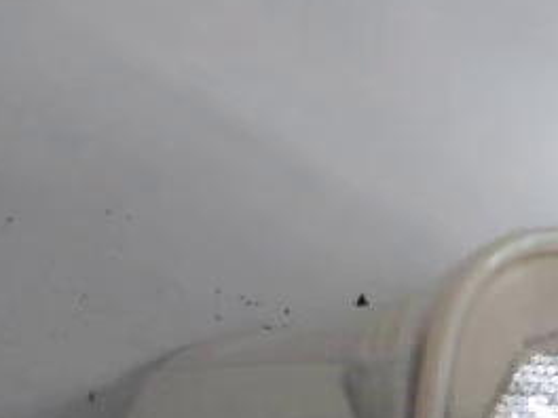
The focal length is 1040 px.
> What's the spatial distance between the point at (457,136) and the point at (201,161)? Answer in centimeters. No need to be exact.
around 7 centimeters
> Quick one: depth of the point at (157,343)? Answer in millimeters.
around 247 millimeters
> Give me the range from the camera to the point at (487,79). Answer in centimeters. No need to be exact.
around 29 centimeters
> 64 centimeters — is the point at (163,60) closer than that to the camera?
yes
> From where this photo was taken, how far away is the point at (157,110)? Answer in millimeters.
around 257 millimeters
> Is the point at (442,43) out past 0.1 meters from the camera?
yes
